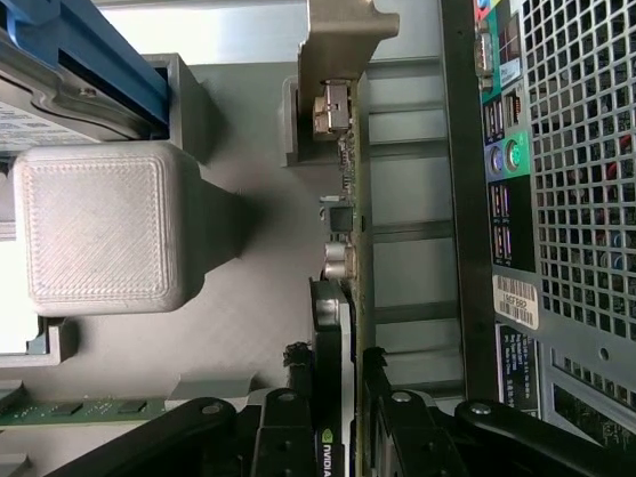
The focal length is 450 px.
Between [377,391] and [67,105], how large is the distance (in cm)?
11.4

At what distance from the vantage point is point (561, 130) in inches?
5.69

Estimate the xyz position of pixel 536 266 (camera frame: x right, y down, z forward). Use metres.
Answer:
(0.080, 0.010, 0.167)

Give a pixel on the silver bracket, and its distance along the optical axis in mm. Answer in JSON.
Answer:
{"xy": [339, 19], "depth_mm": 91}

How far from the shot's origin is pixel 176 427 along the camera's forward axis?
92mm

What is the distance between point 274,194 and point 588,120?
0.129m

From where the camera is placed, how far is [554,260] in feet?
0.508

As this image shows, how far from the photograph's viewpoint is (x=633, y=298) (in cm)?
12.0

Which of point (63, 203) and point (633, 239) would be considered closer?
point (63, 203)

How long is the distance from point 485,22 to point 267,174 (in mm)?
115

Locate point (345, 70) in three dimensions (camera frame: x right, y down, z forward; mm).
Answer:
(7, -45, 120)

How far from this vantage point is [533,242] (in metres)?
0.167

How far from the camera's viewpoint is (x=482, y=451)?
9.8 centimetres

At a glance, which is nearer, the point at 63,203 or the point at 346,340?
the point at 63,203

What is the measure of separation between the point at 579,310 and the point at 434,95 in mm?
120

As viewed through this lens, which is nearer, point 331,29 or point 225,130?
point 331,29

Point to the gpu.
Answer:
[345, 237]

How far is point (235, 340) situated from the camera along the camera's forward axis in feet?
0.703

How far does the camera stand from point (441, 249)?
0.219 metres
